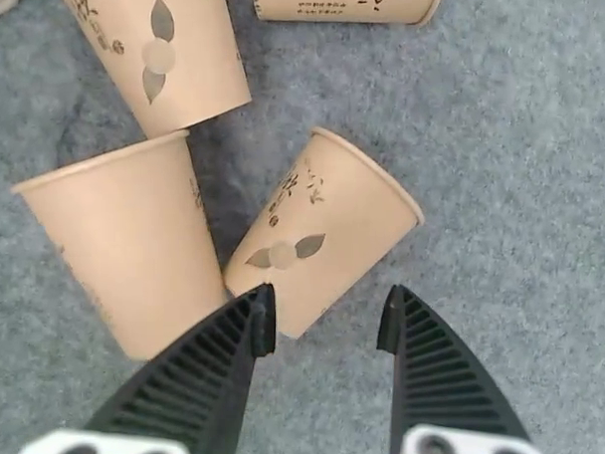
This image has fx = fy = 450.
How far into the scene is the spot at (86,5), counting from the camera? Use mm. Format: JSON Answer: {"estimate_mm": 179}
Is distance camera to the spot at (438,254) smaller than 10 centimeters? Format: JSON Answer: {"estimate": false}
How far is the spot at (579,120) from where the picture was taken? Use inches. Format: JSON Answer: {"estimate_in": 12.5}
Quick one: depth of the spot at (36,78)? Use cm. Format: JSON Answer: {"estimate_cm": 21.9}
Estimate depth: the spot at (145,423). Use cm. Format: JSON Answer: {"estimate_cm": 8.0}
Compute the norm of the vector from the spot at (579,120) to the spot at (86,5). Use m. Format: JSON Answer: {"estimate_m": 0.314}
